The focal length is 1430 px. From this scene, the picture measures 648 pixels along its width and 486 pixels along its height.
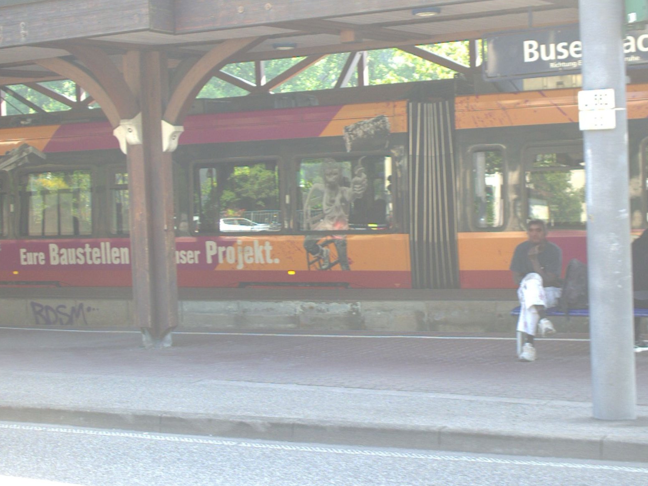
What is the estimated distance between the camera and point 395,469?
8.46m

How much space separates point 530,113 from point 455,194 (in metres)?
1.72

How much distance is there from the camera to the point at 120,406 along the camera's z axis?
10.5 m

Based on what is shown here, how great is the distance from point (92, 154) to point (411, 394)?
1523 centimetres

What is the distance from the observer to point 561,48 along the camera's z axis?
40.6 ft

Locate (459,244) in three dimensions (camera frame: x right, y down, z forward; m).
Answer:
(2.07, 0.02, 21.82)

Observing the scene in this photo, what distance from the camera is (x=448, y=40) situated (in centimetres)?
1452

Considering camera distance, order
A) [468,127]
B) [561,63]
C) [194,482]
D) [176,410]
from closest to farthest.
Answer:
1. [194,482]
2. [176,410]
3. [561,63]
4. [468,127]

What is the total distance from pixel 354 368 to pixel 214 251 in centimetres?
1145

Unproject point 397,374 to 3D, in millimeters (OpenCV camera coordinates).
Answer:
(632, 1122, 12253)

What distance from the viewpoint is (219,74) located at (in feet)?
47.4

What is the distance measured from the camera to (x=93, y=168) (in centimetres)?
2528

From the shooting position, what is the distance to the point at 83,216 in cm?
2644

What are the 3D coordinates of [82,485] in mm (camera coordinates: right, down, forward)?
(-1375, 1370, 8087)

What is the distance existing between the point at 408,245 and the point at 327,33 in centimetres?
942

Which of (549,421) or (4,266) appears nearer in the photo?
(549,421)

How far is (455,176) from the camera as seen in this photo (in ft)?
71.3

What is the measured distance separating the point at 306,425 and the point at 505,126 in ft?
41.1

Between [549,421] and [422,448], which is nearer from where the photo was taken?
[422,448]

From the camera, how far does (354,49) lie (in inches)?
596

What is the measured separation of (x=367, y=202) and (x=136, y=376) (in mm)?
10339

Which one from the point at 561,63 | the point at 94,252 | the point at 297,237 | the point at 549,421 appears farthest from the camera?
the point at 94,252

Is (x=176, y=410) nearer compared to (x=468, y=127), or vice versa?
(x=176, y=410)
